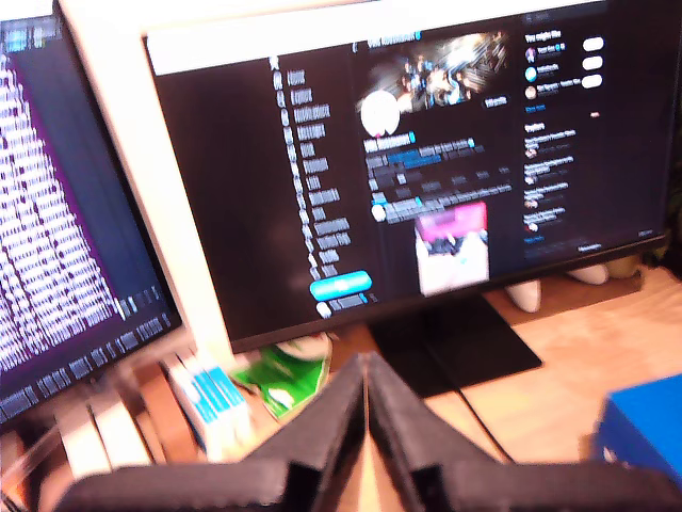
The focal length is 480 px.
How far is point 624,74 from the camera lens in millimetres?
515

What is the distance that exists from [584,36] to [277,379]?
0.52 meters

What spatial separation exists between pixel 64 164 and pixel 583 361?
616 millimetres

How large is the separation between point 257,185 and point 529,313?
1.501 ft

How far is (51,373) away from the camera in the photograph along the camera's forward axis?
0.46 m

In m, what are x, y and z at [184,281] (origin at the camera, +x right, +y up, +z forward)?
(-0.194, -0.017, 0.558)

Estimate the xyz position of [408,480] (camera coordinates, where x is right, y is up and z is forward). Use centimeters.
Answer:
(0.9, -3.4, 7.6)

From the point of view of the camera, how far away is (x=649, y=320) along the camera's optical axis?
668 mm

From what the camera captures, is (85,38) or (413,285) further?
(413,285)

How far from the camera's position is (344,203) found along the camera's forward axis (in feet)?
1.58

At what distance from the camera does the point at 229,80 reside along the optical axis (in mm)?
414

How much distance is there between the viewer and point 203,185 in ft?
1.45

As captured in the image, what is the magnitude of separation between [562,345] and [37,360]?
0.60m

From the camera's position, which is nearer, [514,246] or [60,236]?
[60,236]

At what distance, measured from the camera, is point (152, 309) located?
529mm

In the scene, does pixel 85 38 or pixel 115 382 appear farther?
pixel 115 382

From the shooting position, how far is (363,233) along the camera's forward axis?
1.647ft
